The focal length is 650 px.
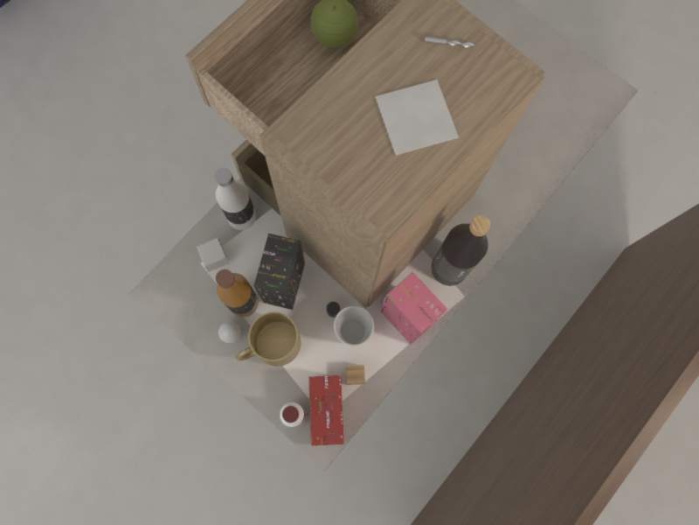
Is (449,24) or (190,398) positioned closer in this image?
(449,24)

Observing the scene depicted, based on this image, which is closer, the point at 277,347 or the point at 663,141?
the point at 277,347

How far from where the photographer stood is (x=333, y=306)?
4.204 feet

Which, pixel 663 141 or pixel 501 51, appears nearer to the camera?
pixel 501 51

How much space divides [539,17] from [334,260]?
1.519 meters

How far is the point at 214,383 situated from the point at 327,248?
0.946 meters

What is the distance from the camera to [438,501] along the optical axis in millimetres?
1735

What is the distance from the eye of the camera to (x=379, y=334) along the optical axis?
1301 mm

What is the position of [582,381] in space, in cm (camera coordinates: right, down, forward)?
(49.5, 25.2, 137.8)

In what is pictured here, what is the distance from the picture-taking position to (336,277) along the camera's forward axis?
1.287 m

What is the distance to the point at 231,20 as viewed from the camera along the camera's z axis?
0.933 metres

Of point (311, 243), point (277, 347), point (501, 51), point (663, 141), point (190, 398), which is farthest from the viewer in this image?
point (663, 141)

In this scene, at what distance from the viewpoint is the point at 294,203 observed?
1.043 m

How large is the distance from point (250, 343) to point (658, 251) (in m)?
1.067

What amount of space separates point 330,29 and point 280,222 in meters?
0.451

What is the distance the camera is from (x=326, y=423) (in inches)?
46.72

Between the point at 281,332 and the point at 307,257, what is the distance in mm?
162

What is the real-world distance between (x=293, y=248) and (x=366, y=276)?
0.167m

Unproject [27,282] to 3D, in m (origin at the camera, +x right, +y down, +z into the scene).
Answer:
(-0.982, 0.060, 1.976)

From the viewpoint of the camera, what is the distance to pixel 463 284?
4.366 feet

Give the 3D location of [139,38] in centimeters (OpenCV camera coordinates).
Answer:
(-70.8, -75.2, 218.2)

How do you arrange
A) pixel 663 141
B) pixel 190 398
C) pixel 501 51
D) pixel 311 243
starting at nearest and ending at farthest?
1. pixel 501 51
2. pixel 311 243
3. pixel 190 398
4. pixel 663 141

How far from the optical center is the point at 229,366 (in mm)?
1282
